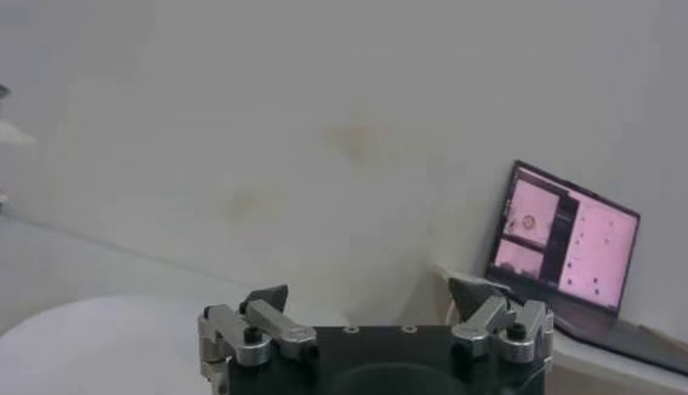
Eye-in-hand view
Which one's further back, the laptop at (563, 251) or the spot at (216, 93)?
the laptop at (563, 251)
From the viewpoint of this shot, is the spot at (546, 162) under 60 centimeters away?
no
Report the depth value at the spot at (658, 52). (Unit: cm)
86.6 centimeters
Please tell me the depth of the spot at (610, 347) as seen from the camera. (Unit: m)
0.558 meters
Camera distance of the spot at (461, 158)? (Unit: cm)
80.2 centimeters
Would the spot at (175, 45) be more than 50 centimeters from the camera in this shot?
yes
